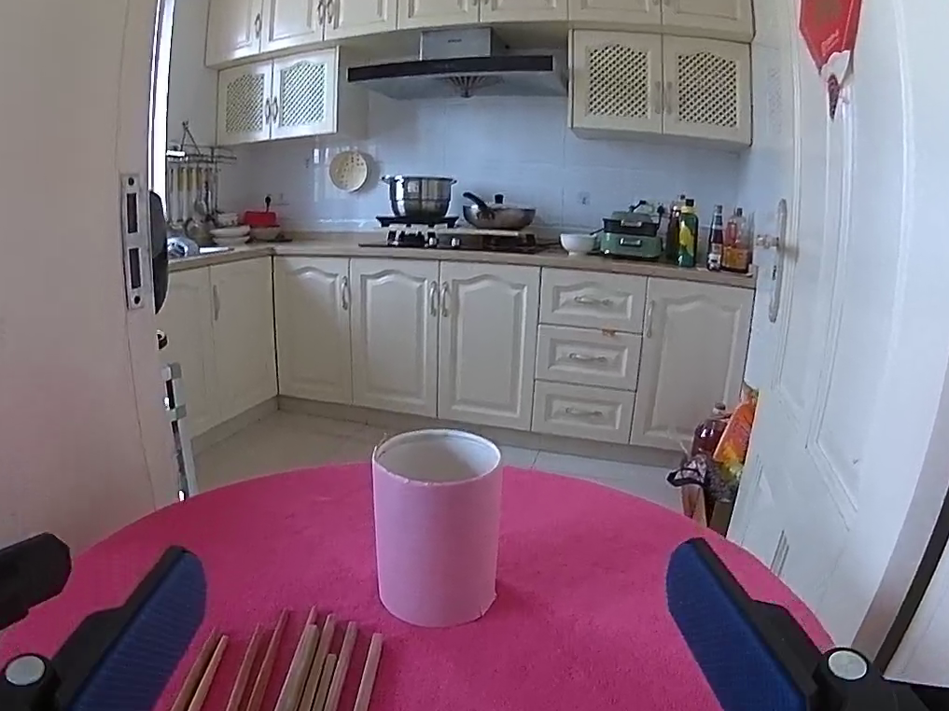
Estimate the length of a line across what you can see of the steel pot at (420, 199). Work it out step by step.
Physical size ≈ 26.3 cm
Edge pixels: (390, 197), (450, 199)
Size in the image = √((450 - 390)² + (199 - 197)²) = 60 px
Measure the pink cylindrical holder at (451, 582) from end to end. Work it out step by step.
Physical size ≈ 13.3 cm
Edge pixels: (436, 429), (436, 626)
Size in the image = 626 - 429 = 197 px
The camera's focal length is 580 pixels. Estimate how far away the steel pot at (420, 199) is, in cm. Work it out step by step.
Depth = focal length · physical size / size in the image = 580 · 26.3 / 60 = 254.2 cm
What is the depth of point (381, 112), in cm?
261.8
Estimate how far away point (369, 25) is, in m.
2.178
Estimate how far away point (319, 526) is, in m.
0.483
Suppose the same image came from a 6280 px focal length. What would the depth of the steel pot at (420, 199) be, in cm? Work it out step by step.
Depth = focal length · physical size / size in the image = 6280 · 26.3 / 60 = 2752.7 cm
